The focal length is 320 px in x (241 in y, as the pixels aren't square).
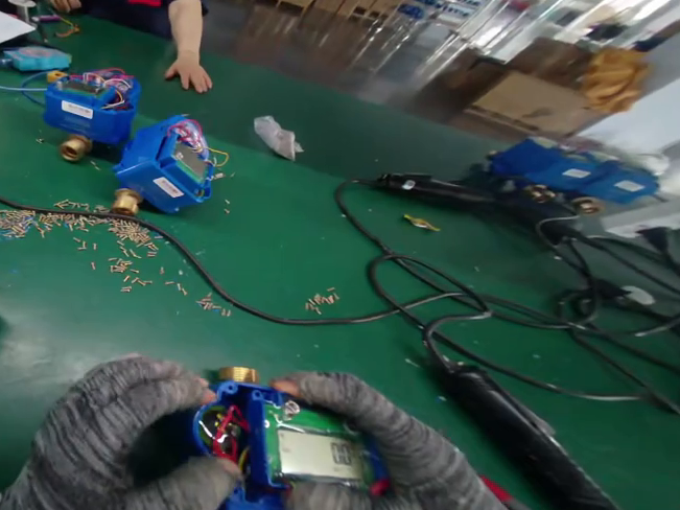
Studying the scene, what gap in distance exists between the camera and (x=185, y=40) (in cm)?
68.8

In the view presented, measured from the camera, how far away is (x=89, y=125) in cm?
31.2

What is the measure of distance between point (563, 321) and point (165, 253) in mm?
564

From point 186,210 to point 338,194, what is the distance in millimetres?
288

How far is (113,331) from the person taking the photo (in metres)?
0.249

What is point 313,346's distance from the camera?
14.72 inches

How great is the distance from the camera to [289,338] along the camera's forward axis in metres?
0.362

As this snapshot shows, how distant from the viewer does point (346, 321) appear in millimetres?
427

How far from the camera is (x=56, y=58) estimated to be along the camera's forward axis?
1.464 ft

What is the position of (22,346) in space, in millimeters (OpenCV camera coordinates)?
(-245, 109, 193)

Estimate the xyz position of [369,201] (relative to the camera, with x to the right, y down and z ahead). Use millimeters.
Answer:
(44, -121, 653)

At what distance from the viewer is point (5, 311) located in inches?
7.80

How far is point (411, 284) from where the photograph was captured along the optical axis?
1.746 ft

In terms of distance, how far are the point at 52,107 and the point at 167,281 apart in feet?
1.059

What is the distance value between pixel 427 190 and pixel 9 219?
67.1cm

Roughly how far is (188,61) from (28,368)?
868 mm

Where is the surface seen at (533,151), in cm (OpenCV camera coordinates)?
(34.4, -28.4, 94.3)
